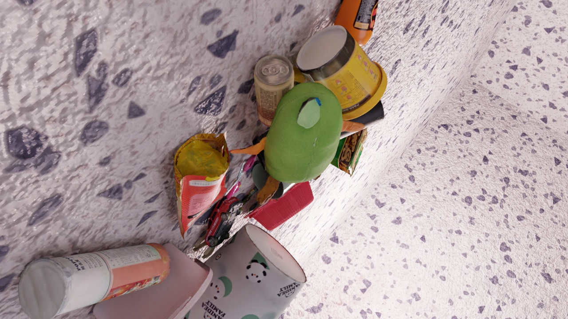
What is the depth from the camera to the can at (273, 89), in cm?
62.4
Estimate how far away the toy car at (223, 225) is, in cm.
82.5
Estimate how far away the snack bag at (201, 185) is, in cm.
64.8
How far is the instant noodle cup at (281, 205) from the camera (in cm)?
96.4
